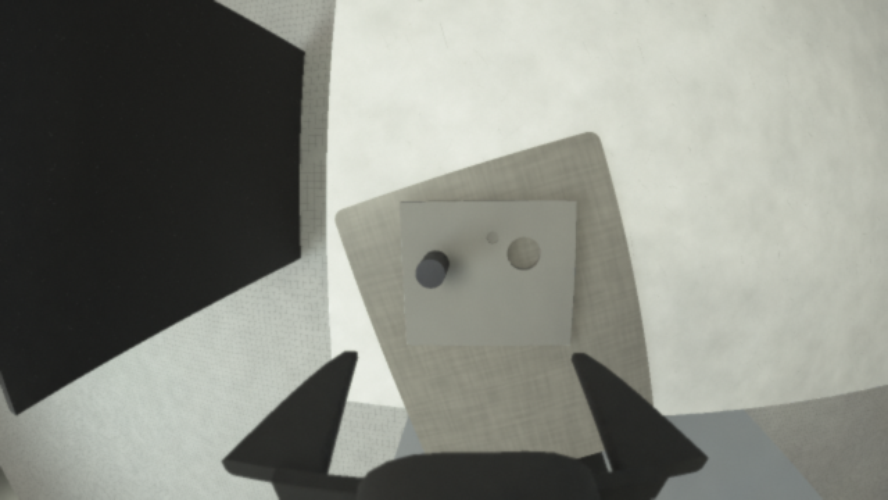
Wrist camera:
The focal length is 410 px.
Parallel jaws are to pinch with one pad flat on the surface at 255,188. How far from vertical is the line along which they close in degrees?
90°.
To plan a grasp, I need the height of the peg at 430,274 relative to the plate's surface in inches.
1.5 inches.
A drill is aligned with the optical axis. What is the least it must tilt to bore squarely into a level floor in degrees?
13°.
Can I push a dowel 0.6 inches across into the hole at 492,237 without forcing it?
No.
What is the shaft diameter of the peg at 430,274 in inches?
1.0 inches.
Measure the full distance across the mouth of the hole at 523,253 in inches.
1.2 inches.
